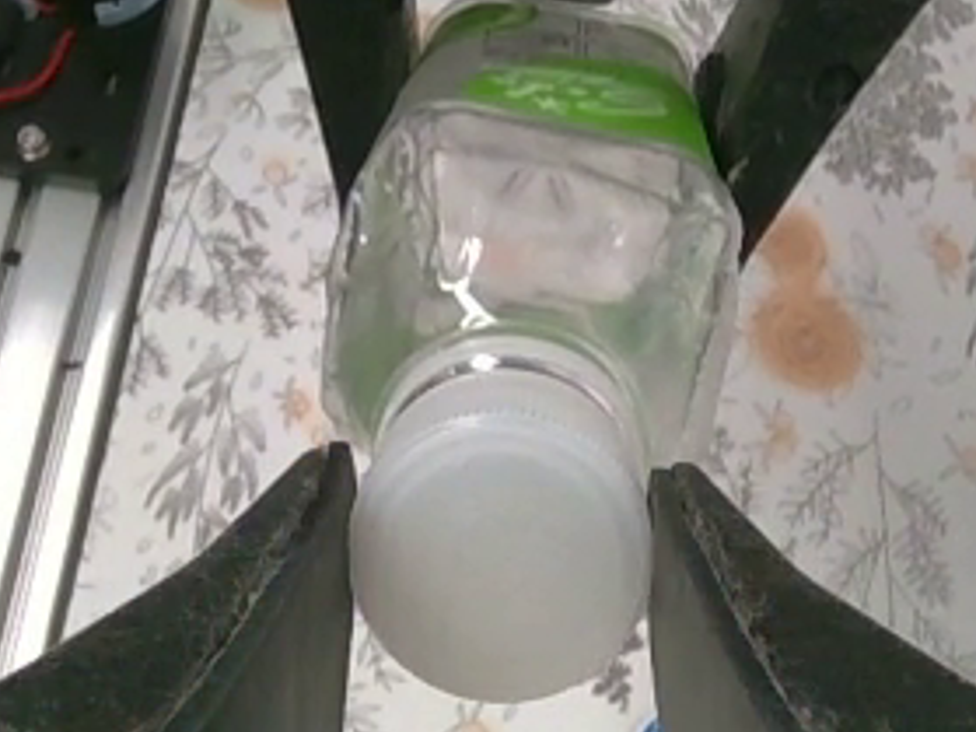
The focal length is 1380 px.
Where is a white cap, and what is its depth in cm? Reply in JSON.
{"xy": [498, 555], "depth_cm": 14.0}
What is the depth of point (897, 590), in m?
0.502
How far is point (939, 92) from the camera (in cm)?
60.7
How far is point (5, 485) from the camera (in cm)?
46.7
